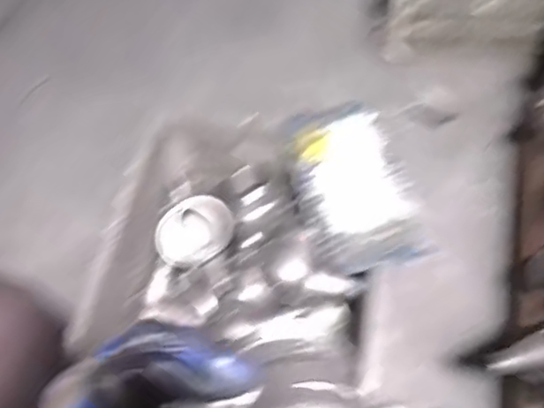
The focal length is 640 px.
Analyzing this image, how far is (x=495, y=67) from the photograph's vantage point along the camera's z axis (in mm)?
1226

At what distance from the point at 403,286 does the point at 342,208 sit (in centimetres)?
31.4

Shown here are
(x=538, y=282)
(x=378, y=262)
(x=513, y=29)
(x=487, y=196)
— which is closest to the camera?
(x=378, y=262)

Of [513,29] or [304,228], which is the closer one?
[304,228]

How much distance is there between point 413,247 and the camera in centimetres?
73.8

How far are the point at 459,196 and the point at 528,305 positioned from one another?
299mm

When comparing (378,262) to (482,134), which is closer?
(378,262)

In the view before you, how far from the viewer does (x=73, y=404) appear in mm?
295

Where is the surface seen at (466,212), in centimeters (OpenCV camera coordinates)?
(32.4, 1.5, 110.6)

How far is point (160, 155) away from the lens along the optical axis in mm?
842

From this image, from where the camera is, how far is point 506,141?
3.826 ft

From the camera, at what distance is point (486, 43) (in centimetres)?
128.5

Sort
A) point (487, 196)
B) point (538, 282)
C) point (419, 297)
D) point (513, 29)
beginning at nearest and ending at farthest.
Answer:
1. point (538, 282)
2. point (419, 297)
3. point (487, 196)
4. point (513, 29)

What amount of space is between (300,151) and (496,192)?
0.477 m

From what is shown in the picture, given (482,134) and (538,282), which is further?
(482,134)

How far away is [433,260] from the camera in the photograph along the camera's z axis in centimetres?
105.6

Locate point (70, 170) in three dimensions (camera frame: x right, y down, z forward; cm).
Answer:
(-35.1, -5.9, 109.2)

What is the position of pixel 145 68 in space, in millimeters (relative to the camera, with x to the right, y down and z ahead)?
(-241, -257, 1208)

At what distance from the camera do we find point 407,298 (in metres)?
1.017

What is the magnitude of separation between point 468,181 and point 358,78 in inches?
11.12

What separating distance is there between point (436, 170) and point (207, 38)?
50.5cm

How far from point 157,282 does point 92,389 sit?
0.502 metres

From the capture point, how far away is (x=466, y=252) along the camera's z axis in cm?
107.6
